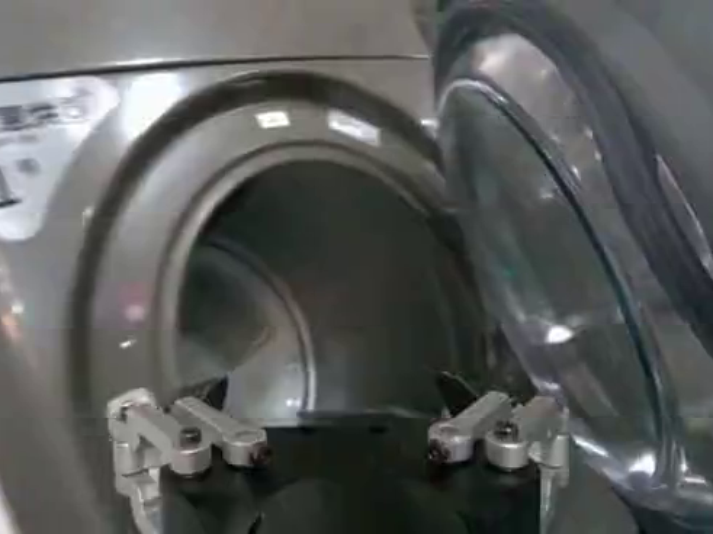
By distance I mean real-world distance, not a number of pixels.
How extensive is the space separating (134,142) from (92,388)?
0.21 meters

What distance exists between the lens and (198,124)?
17.69 inches

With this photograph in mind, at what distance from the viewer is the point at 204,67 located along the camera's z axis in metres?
0.46

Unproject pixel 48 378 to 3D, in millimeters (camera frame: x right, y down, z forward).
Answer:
(-220, 79, 322)

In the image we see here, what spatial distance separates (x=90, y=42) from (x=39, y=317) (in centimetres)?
24.5

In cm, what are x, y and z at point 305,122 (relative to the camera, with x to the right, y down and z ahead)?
(-5.8, -16.0, 53.1)

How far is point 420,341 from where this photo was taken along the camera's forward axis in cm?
62.0

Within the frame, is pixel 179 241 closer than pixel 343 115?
Yes

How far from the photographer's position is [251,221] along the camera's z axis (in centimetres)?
51.0

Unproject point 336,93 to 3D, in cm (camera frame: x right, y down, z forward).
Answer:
(-2.5, -20.2, 56.0)

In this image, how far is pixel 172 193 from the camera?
418 millimetres

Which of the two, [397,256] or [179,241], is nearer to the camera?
[179,241]

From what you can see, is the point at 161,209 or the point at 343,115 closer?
the point at 161,209

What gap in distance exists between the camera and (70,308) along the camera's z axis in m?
0.34

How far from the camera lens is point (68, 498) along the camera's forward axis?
1.018 feet

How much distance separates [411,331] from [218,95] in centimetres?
36.0

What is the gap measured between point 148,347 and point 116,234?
0.10 metres

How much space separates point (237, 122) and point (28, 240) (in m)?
0.23

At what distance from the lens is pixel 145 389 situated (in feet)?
1.22

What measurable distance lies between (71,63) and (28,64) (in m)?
0.03

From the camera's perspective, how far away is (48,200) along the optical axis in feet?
1.14
